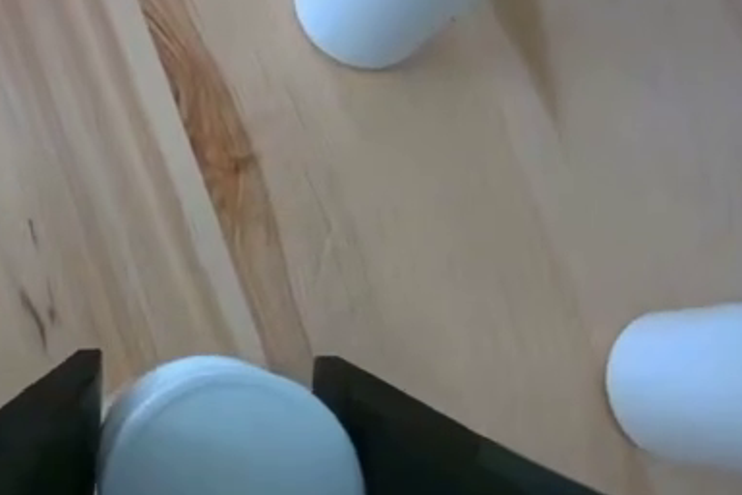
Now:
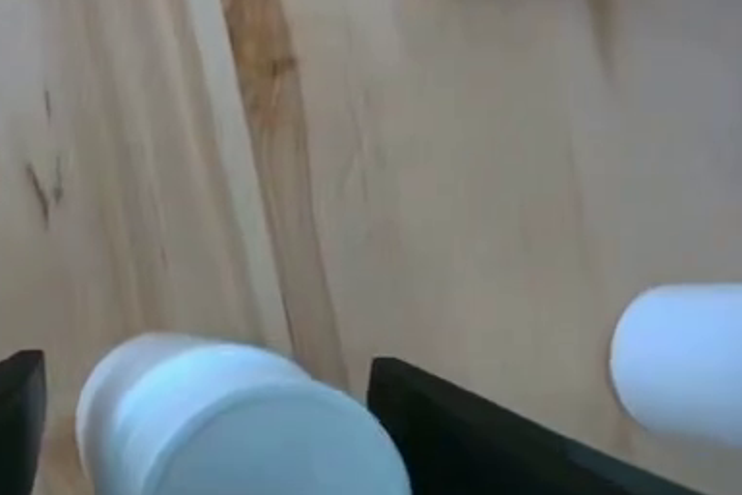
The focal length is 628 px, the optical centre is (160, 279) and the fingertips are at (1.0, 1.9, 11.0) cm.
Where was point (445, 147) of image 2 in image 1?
[411, 215]
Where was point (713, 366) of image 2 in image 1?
[705, 389]
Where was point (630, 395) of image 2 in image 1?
[632, 423]
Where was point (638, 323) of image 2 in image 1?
[631, 350]
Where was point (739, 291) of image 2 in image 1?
[732, 312]
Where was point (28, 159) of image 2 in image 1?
[20, 286]
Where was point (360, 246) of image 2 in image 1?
[343, 320]
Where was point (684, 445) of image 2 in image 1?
[695, 474]
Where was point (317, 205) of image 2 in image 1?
[296, 289]
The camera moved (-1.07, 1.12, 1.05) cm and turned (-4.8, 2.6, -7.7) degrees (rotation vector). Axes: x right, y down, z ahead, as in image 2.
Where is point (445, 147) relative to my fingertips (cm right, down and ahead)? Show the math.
Match in image 1: (411, 215)
Lens distortion: small
Corrected for the turn = (411, 215) rotated by (4.8, -2.6, 7.7) degrees = (391, 195)
Disparity in x = 391 − 445 = -54 px
Pixels from centre = 391 − 160 = 231 px
Depth = (focal length × move right − pixels from centre × move ahead) ÷ disparity = (628 × (-1.07) − 231 × 1.05) ÷ (-54) = (-671.96 − 242.55) ÷ (-54) = -914.51 ÷ (-54) = 16.9 cm
Right of the camera = (x − centre x) × depth ÷ focal length = (445 − 160) × 16.9 ÷ 628 = 7.7 cm
Down from the camera = (y − centre y) × depth ÷ focal length = (147 − 279) × 16.9 ÷ 628 = -3.6 cm
Offset = (right, down, depth) − fingertips = (7.7, -3.6, 16.9) − (1.0, 1.9, 11.0) = (6.7, -5.5, 5.9) cm
If I closed now, would that point be between the fingertips? no
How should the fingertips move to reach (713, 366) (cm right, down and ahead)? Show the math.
Match in image 1: (705, 389)
Lens distortion: small
Corrected for the turn = (705, 389) rotated by (4.8, -2.6, 7.7) degrees = (634, 399)
Disparity in x = 634 − 713 = -79 px
Pixels from centre = 634 − 160 = 474 px
Depth = (focal length × move right − pixels from centre × move ahead) ÷ disparity = (628 × (-1.07) − 474 × 1.05) ÷ (-79) = (-671.96 − 497.7) ÷ (-79) = -1169.66 ÷ (-79) = 14.8 cm
Right of the camera ≈ 13.2 cm
Down from the camera ≈ 2.1 cm
Offset = (right, down, depth) − fingertips = (13.2, 2.1, 14.8) − (1.0, 1.9, 11.0) = (12.2, 0.2, 3.8) cm
If I closed now, would that point be between the fingertips? no
